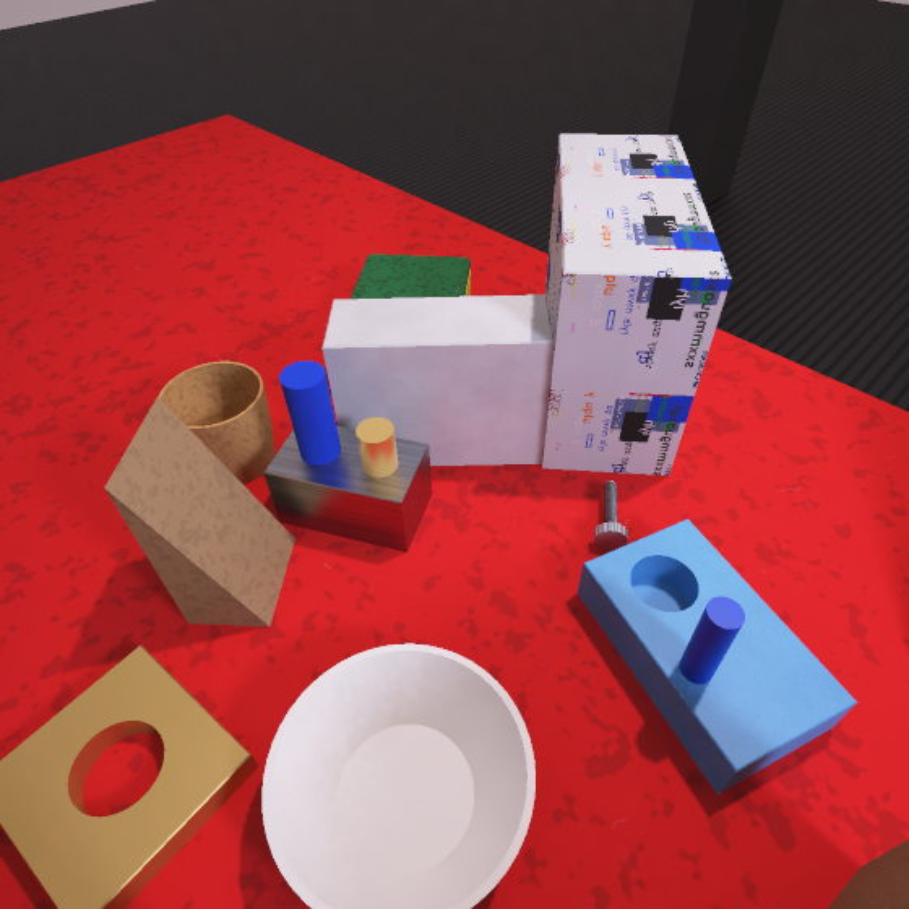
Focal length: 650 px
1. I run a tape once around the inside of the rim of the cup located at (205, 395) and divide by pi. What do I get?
approximately 1.8 in
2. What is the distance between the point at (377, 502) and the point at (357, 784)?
approximately 4.1 in
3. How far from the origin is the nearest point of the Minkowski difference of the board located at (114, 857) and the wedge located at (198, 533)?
approximately 0.7 in
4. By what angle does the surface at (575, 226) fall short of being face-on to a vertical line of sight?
approximately 0 degrees
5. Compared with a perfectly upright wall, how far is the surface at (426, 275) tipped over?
approximately 90 degrees
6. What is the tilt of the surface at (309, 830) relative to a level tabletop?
approximately 55 degrees
